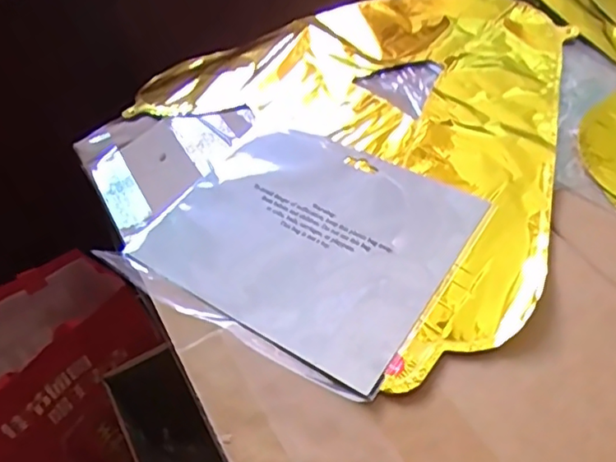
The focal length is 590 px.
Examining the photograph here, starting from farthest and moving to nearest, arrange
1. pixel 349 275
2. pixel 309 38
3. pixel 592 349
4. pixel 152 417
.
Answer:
pixel 152 417 → pixel 309 38 → pixel 349 275 → pixel 592 349

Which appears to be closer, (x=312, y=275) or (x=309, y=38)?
(x=312, y=275)

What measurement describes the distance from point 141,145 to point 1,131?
0.571ft

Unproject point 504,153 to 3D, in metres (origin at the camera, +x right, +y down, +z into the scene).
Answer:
(0.149, -0.059, 0.445)

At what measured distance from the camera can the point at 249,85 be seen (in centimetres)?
53.5

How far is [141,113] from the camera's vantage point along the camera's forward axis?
1.741 ft

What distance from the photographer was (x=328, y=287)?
377 millimetres

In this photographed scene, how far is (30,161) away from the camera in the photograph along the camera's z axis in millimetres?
651

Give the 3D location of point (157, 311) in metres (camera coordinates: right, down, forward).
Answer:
(-0.094, 0.051, 0.367)

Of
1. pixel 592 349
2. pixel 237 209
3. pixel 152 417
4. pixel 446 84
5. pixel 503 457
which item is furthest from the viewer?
pixel 152 417

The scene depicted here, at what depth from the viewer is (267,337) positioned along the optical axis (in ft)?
1.180

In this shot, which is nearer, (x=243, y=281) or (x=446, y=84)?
(x=243, y=281)

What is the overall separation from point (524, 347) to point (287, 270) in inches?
6.03

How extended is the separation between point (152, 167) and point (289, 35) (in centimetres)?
19.7

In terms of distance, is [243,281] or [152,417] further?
[152,417]

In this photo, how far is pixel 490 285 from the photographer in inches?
14.16

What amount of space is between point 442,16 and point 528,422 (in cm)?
42.0

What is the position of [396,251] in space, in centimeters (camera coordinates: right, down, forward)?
(5.9, 1.4, 39.4)

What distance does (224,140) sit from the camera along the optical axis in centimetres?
49.6

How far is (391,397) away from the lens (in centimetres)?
32.8

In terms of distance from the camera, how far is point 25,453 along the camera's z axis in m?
0.846

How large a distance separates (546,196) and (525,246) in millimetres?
54
